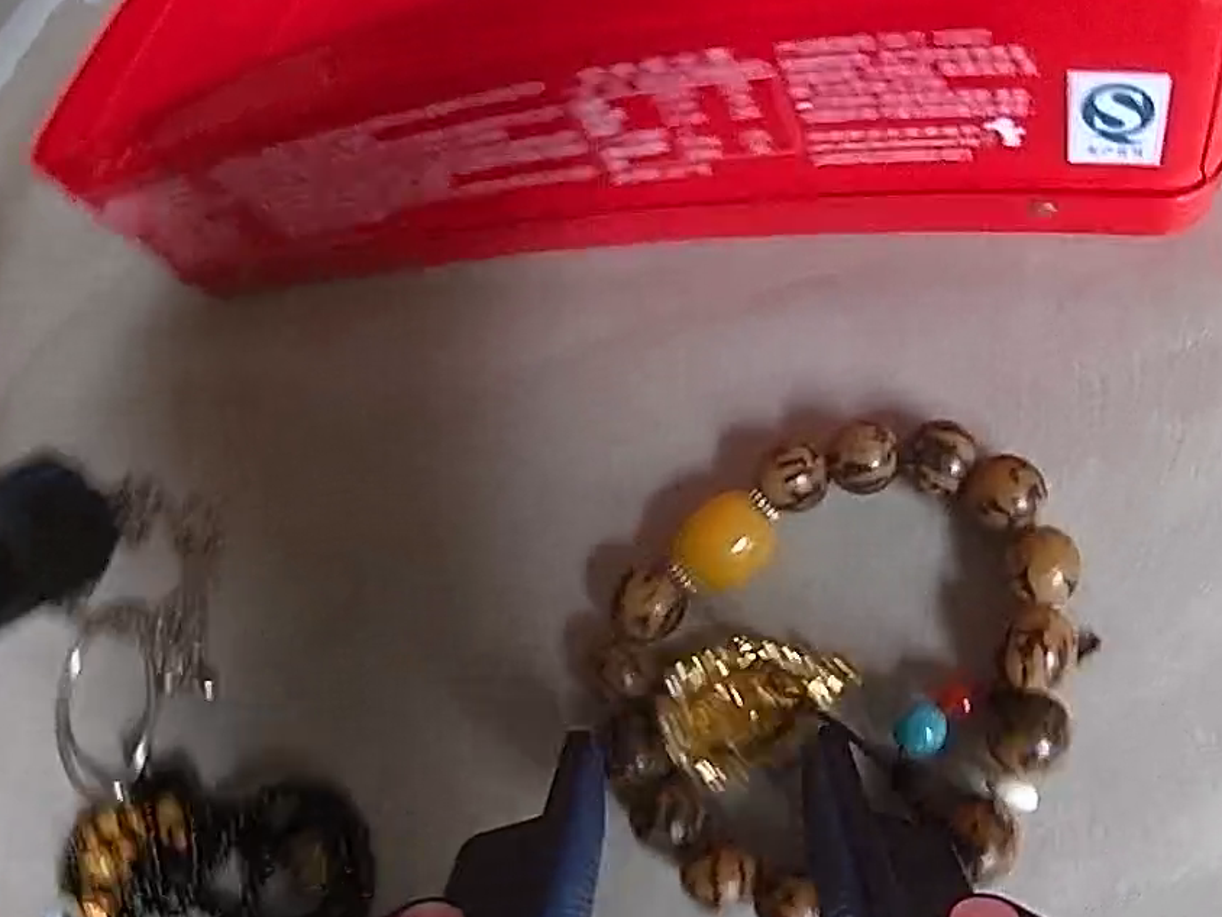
The yellow bead at (x=721, y=542) has a width of 15 millimetres.
The scene depth at the smaller red box at (x=778, y=6) is 104 millimetres.
The distance between the lens and the yellow bead at (x=721, y=542) is 132 millimetres.
distance from the smaller red box at (x=778, y=6) to the yellow bead at (x=721, y=542) is roughly 77 millimetres
